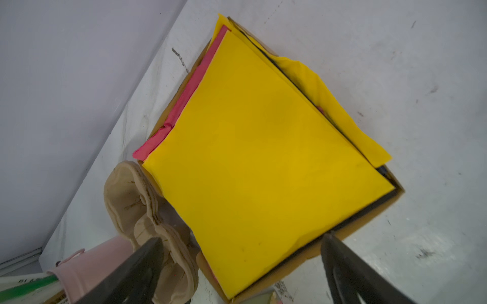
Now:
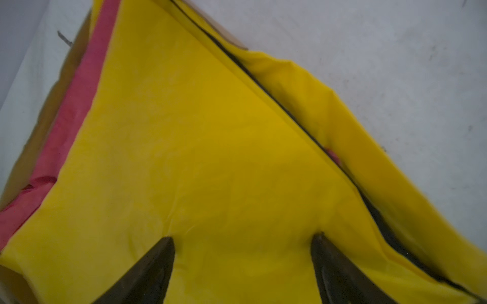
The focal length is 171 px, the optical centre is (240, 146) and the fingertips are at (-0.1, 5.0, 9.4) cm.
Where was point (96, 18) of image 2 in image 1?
[211, 43]
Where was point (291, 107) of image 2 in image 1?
[299, 84]
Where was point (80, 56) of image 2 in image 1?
[200, 61]
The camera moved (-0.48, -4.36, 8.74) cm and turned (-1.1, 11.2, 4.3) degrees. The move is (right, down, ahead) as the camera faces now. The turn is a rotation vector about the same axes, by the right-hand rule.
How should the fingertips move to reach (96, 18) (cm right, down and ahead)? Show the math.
Match in image 1: (211, 43)
Lens distortion: small
Without the rotation = (211, 43) rotated by (1.1, -11.2, -4.3) degrees = (166, 36)
Parallax in x = 166 - 96 = 70 px
Pixels from centre = 166 - 240 = -74 px
Depth = (focal length * move right - pixels from centre * move ahead) / parallax = (171 * (-0.48) - (-74) * 8.74) / 70 = (-82.08 - (-646.76)) / 70 = 564.68 / 70 = 8.1 cm
Right of the camera: about -6.9 cm
Down from the camera: about -5.7 cm
Offset = (right, down, depth) - fingertips = (-6.9, -5.7, 8.1) - (-0.1, 5.0, 9.4) = (-6.8, -10.7, -1.3) cm
Between the fingers? no
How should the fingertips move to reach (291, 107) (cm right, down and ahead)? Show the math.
Match in image 1: (299, 84)
Lens distortion: small
Without the rotation = (299, 84) rotated by (1.1, -11.2, -4.3) degrees = (259, 80)
Parallax in x = 259 - 291 = -32 px
Pixels from centre = 259 - 240 = 19 px
Depth = (focal length * move right - pixels from centre * move ahead) / parallax = (171 * (-0.48) - 19 * 8.74) / (-32) = (-82.08 - 166.06) / (-32) = -248.14 / (-32) = 7.8 cm
Right of the camera = (x - centre x) * depth / focal length = (291 - 240) * 7.8 / 171 = 2.3 cm
Down from the camera = (y - centre y) * depth / focal length = (107 - 146) * 7.8 / 171 = -1.8 cm
Offset = (right, down, depth) - fingertips = (2.3, -1.8, 7.8) - (-0.1, 5.0, 9.4) = (2.4, -6.8, -1.6) cm
Between the fingers? no
